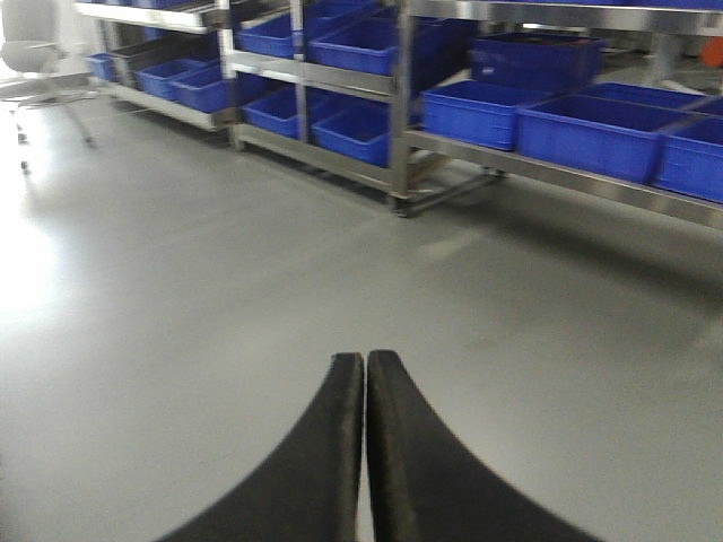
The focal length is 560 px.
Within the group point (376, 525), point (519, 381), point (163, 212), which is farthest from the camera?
point (163, 212)

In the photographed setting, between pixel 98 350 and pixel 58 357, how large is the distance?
11.2cm

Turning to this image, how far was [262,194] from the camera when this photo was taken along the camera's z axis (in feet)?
9.077

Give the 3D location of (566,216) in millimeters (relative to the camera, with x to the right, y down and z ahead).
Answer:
(903, -160, 2464)

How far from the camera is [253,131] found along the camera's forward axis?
3246 millimetres

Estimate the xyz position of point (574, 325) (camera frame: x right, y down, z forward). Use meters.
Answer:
(0.663, 0.228, 1.744)

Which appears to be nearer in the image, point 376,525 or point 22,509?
point 376,525

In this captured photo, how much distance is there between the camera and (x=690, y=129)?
1768 millimetres

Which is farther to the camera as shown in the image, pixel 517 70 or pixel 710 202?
pixel 517 70

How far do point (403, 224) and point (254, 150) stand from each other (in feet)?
4.397

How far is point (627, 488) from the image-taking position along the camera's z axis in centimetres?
120.7

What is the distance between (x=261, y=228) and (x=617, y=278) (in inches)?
55.72

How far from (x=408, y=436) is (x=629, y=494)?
4.394ft

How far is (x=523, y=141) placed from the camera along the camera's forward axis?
2.003 meters

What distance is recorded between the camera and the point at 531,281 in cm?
198.0

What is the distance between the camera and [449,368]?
1571 mm

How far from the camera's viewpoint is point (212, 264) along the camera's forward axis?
214.1 cm

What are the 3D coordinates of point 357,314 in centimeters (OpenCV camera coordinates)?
(-1.0, 20.2, 181.8)

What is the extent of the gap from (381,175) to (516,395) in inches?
53.05

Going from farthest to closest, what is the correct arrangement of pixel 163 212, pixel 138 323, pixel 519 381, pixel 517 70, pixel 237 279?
pixel 163 212 → pixel 517 70 → pixel 237 279 → pixel 138 323 → pixel 519 381

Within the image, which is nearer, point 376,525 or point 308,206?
point 376,525

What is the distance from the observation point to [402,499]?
0.219 ft

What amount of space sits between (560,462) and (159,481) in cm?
90.1
